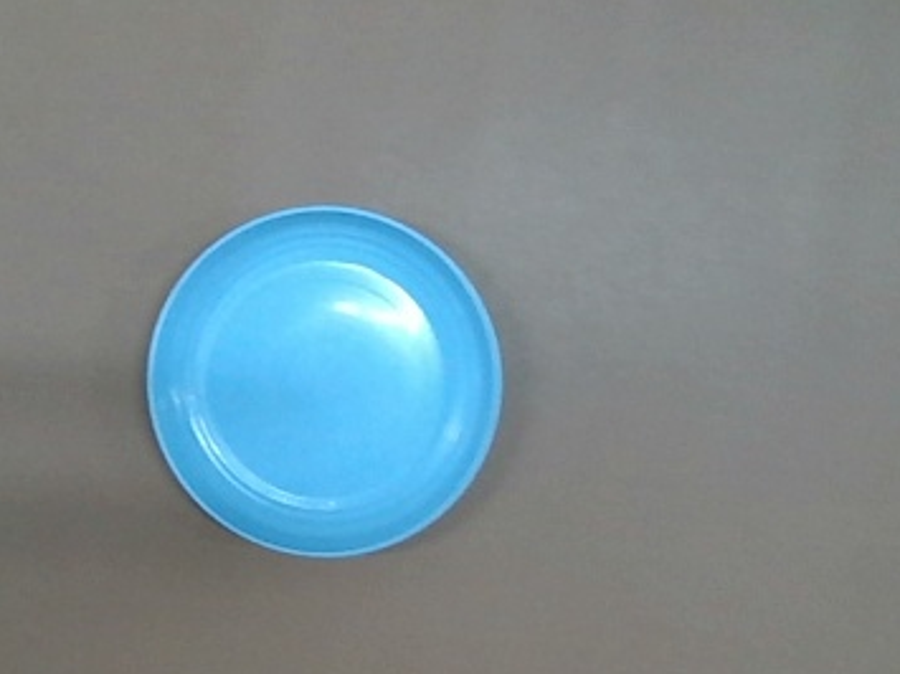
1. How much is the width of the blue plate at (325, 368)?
I'd estimate 7.8 in.
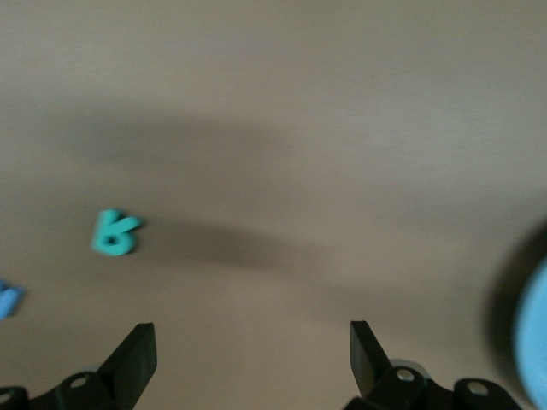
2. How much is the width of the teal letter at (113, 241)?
I'd estimate 1.1 in.
